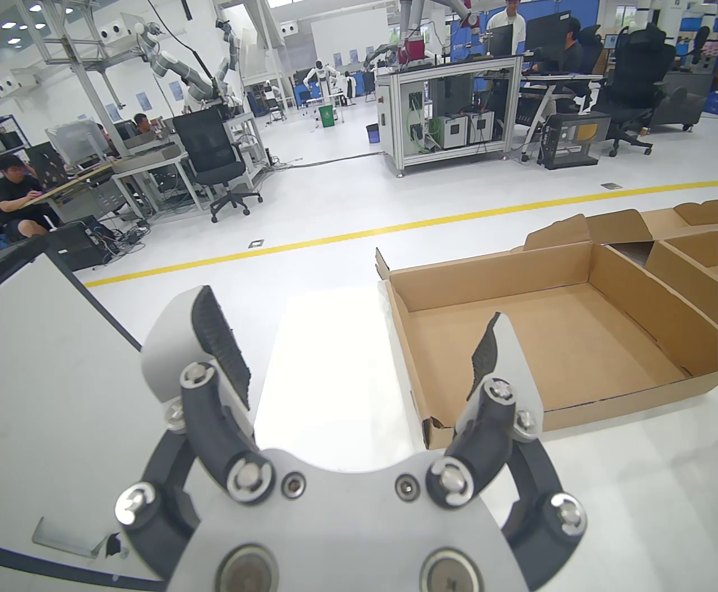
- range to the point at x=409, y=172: 295 centimeters
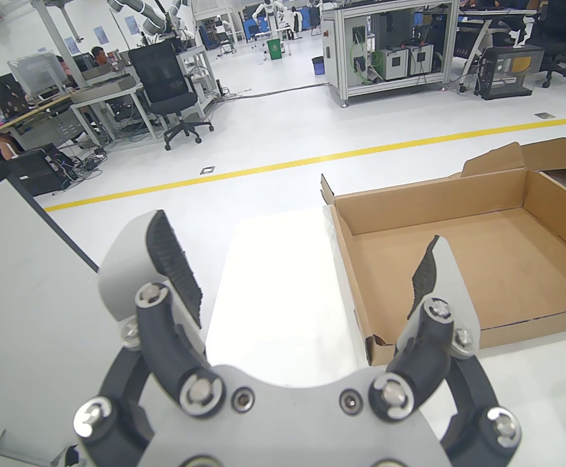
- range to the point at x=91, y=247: 183 centimeters
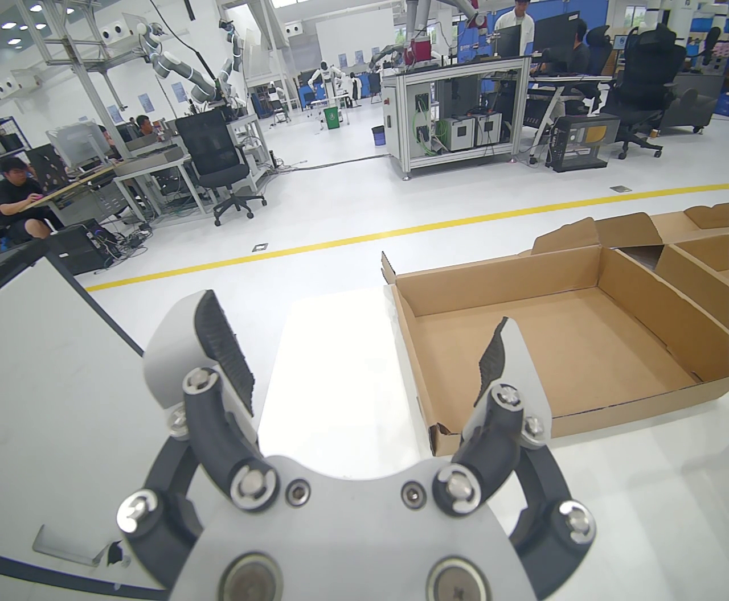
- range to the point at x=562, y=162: 255 centimeters
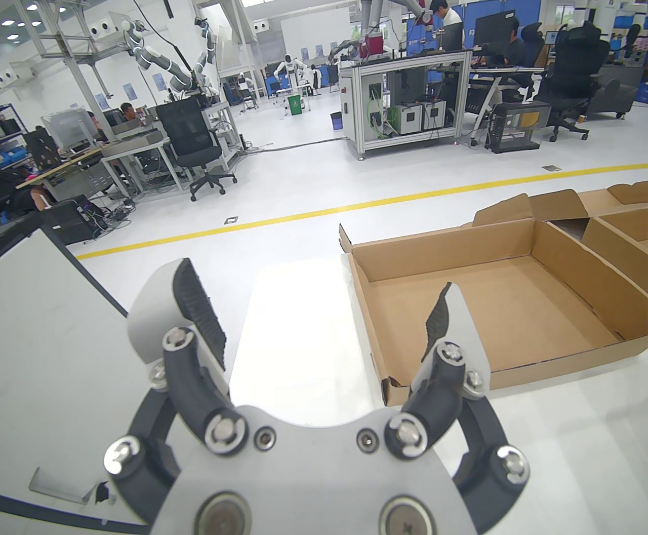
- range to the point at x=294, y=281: 47 centimeters
